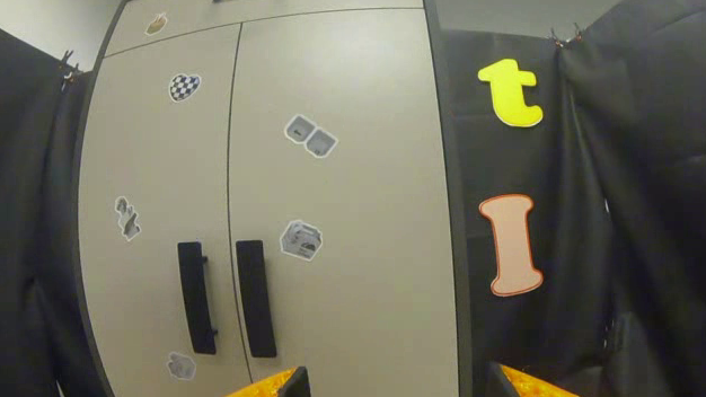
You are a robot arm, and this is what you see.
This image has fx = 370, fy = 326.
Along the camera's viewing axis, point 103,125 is 43.9 centimeters out.
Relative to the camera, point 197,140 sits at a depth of 42.2 centimeters.
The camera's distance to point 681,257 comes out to 49.0 centimeters.
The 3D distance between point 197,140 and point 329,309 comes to 28.2 centimeters.
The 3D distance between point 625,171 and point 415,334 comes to 68.5 centimeters.
